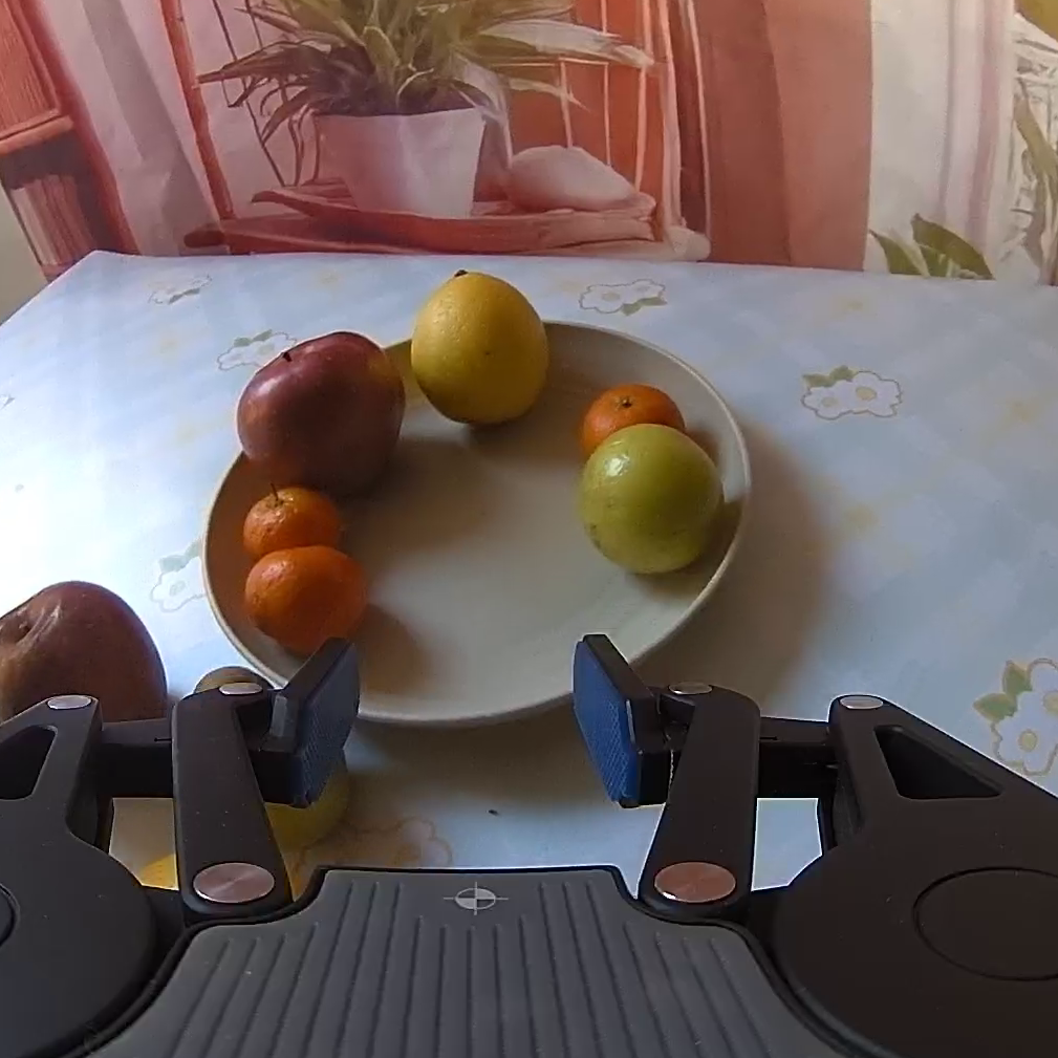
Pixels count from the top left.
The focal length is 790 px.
breadth of the green fruit at (650,496) (centimetres): 4
depth of the green fruit at (650,496) (centimetres): 23
measured depth of the red apple at (319,415) (centimetres): 27
